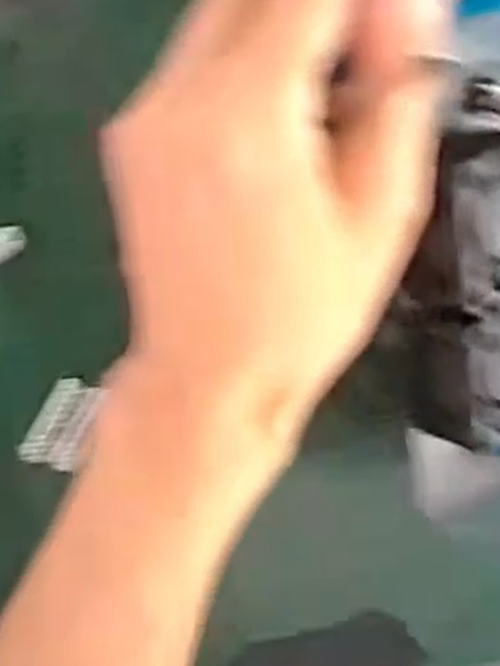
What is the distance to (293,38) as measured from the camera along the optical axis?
0.22 metres

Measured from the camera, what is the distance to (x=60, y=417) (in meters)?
0.32

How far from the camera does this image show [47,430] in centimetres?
32.2

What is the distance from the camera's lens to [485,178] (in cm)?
24.1

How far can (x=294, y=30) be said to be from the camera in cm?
22.2

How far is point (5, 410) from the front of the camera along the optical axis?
32.2 centimetres

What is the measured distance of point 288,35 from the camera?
0.728ft

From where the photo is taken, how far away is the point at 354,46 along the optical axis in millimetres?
223

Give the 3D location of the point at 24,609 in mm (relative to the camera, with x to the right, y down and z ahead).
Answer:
(-66, 81, 282)

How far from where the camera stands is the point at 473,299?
0.25m
